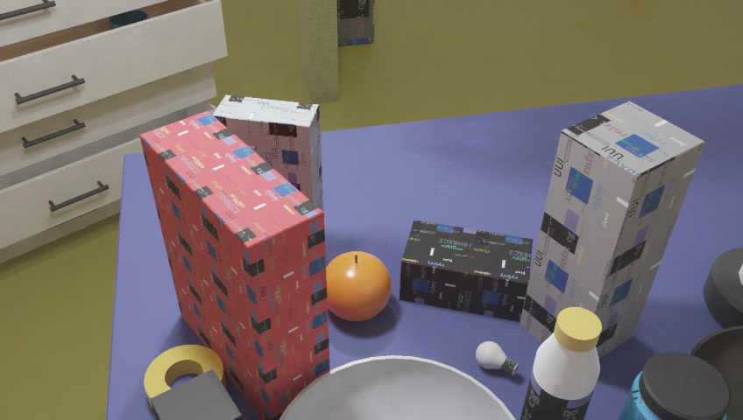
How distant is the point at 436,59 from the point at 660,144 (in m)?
2.239

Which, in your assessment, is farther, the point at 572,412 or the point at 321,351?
the point at 321,351

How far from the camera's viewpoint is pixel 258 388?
1.828ft

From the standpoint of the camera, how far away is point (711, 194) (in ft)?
2.723

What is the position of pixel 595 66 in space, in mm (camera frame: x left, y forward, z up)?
(-842, 2673, 542)

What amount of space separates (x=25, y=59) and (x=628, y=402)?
1321 millimetres

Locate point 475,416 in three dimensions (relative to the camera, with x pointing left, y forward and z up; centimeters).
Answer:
(-8.2, 55.8, -16.2)

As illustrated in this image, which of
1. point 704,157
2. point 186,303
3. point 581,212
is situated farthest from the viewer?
point 704,157

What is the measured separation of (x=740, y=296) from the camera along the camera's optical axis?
0.655 meters

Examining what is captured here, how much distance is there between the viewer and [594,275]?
22.03 inches

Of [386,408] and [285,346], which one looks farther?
[386,408]

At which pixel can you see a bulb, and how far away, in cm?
(494, 358), 61.5 cm

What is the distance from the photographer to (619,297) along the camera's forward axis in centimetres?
58.8

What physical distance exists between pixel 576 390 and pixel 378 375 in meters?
0.158

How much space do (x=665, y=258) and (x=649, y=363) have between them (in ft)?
0.908

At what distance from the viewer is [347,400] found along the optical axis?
22.48 inches

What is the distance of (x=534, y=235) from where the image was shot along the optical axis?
30.29 inches

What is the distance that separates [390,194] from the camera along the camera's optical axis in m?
0.822

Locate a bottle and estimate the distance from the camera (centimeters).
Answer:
(565, 369), 49.5 centimeters
